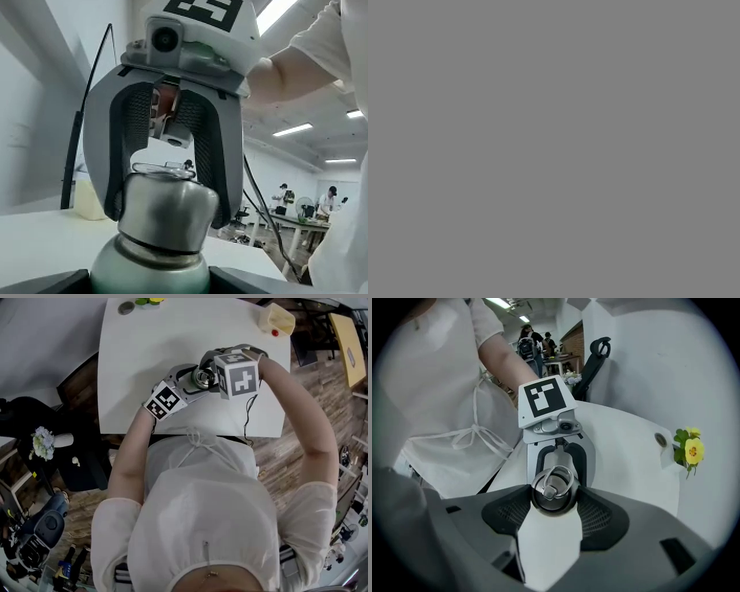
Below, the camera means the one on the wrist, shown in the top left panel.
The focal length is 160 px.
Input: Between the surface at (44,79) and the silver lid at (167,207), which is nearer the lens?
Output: The silver lid at (167,207)
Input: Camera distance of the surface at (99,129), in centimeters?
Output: 8.8 centimeters
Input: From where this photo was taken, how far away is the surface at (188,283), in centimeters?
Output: 6.4 centimeters
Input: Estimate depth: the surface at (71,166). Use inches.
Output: 22.7 inches
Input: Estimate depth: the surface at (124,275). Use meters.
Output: 0.057 meters
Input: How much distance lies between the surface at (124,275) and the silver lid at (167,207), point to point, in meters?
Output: 0.043 meters
